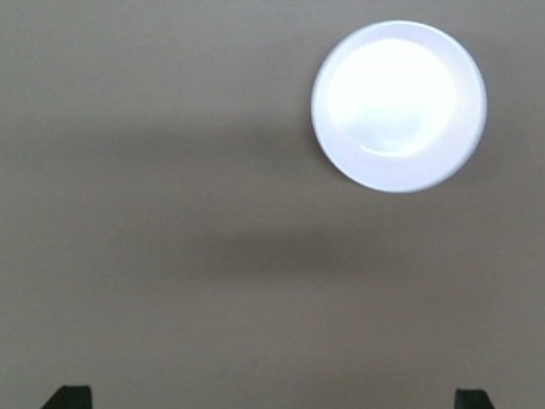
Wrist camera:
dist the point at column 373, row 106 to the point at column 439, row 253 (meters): 0.13
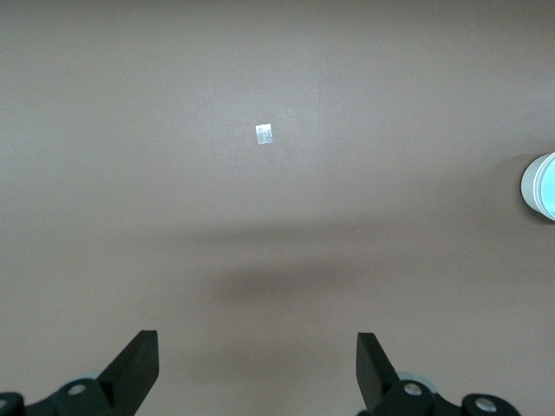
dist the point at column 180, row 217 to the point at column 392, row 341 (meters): 0.43
